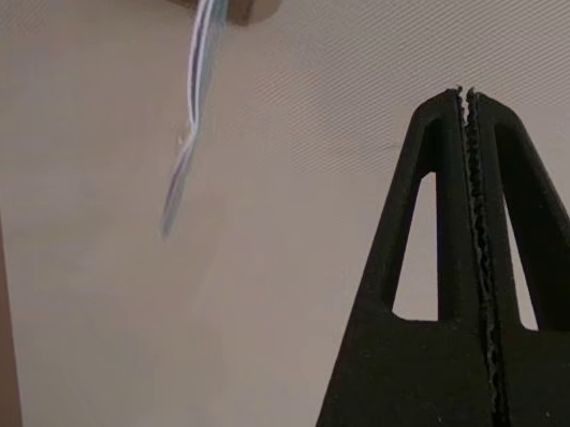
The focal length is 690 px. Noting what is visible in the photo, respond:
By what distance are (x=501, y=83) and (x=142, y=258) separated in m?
0.203

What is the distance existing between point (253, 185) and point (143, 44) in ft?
0.220

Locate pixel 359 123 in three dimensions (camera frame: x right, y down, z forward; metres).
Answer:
(0.025, -0.030, 0.231)

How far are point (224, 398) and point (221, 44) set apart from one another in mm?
239

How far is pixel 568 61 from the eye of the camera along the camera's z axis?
18.5 cm

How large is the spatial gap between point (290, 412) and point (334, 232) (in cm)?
15.4

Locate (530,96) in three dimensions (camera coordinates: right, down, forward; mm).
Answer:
(74, -35, 198)

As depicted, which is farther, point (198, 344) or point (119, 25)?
point (198, 344)

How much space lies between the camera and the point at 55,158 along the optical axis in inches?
12.47

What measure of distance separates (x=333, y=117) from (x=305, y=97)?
0.038 feet

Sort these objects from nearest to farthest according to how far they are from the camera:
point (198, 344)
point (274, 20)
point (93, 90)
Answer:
point (274, 20)
point (93, 90)
point (198, 344)

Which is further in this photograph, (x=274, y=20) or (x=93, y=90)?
(x=93, y=90)

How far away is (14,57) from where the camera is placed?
280 mm

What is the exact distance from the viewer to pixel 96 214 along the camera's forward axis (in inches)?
13.14

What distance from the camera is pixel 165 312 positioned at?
0.369 m

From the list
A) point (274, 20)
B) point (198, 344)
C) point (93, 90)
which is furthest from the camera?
point (198, 344)

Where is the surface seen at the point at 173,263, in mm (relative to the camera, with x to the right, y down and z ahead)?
(-50, 22, 334)

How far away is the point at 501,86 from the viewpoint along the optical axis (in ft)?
0.654

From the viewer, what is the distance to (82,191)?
0.325 meters

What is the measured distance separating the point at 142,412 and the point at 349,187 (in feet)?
0.887

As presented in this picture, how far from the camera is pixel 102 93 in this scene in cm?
27.2

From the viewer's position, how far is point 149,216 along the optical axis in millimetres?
316
